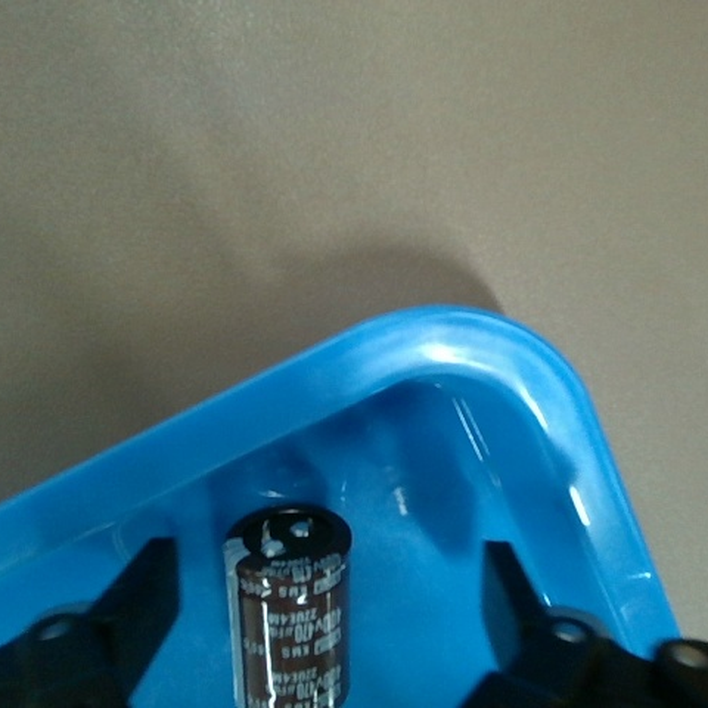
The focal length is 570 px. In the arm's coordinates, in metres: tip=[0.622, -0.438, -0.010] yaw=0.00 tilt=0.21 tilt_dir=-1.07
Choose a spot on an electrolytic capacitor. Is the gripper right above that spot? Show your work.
Electrolytic capacitor: at (289, 598)
Spot straight below the gripper: (330, 576)
Gap right in the image ≈ -0.010 m
Gap up in the image ≈ 0.019 m (measured parallel to the ground, though from here the point appears below the landing spot)
Image right, in the arm's axes = (cos(yaw), sin(yaw)) = (cos(0.00), sin(0.00)) = (1.000, 0.000)
Image up, in the arm's axes = (-sin(yaw), cos(yaw)) = (0.000, 1.000)
Move = gap right × image right + gap up × image up = -0.010 × (1.000, 0.000) + 0.019 × (0.000, 1.000) = (-0.010, 0.019) m
Target = tip + move = (0.622, -0.438) + (-0.010, 0.019) = (0.612, -0.419) m
Distance to move = √((-0.010)² + 0.019²) = 0.021 m
Lined up (within 0.02 m)? 0.021 ≥ 0.02, so no
